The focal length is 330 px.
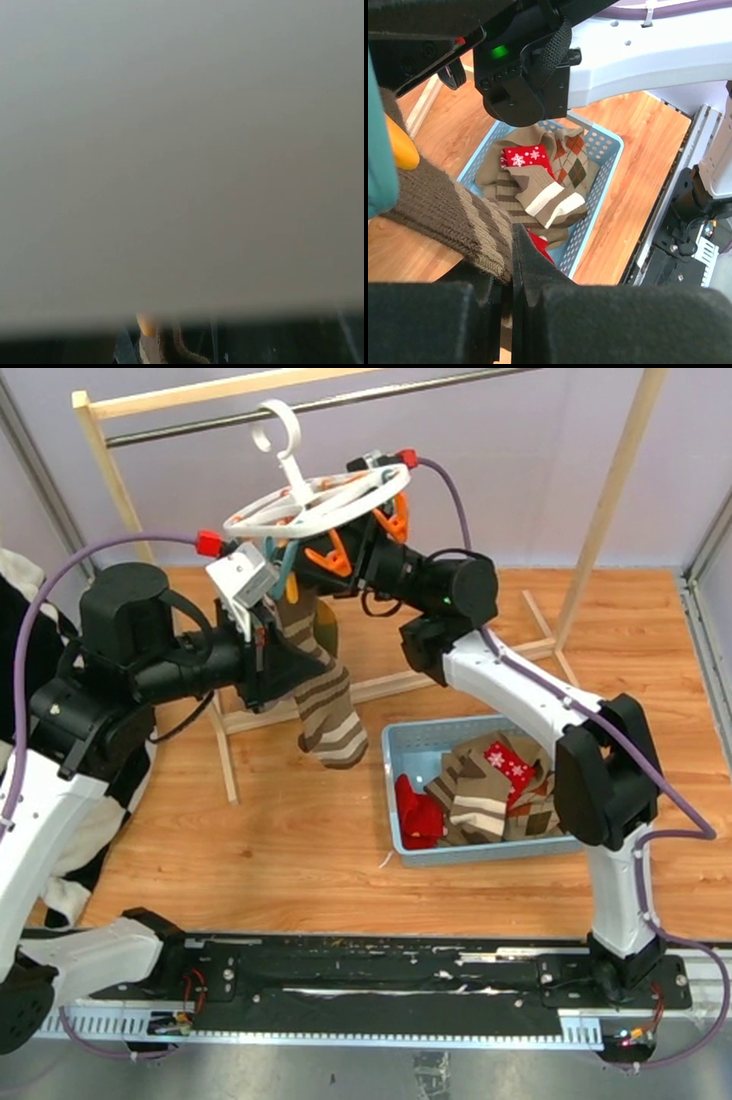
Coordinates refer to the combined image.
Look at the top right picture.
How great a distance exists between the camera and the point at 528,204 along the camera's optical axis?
522 mm

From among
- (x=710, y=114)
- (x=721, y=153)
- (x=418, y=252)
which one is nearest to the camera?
(x=721, y=153)

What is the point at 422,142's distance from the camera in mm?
572

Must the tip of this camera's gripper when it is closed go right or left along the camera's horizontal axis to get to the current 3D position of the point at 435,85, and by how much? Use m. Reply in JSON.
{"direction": "left", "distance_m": 0.202}

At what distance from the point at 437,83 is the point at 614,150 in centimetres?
35.9

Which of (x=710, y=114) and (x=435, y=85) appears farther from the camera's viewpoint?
(x=710, y=114)

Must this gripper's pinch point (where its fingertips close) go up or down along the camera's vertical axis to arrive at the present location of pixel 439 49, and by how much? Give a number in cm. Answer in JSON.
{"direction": "up", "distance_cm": 6.8}

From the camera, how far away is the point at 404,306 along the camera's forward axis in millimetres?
31

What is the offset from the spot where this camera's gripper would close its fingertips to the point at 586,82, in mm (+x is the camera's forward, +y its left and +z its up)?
(92, -43, 91)

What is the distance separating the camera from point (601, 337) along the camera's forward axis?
0.103 feet

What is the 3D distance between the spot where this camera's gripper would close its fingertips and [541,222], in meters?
0.36

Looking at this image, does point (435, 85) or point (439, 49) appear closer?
point (439, 49)

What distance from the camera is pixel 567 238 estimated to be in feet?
1.78

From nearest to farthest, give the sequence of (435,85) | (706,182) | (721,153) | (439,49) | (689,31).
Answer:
(439,49) → (689,31) → (721,153) → (706,182) → (435,85)

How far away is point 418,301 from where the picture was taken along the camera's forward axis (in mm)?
31

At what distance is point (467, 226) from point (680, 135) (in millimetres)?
754

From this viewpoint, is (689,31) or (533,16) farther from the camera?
(689,31)

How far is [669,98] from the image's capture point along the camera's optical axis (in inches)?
33.79

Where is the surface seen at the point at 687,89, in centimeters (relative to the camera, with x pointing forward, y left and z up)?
(82.9, -32.6, 22.2)

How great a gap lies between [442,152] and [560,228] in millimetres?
250

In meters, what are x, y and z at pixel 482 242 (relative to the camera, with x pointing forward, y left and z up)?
(0.086, 0.018, -0.016)

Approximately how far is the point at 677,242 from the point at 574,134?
0.27 meters

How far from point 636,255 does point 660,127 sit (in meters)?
0.31

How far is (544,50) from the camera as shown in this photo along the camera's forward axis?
21.0 centimetres

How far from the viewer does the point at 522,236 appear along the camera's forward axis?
119 mm

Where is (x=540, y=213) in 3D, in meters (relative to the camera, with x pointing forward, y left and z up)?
(0.516, 0.016, -0.051)

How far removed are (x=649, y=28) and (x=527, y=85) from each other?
0.10 m
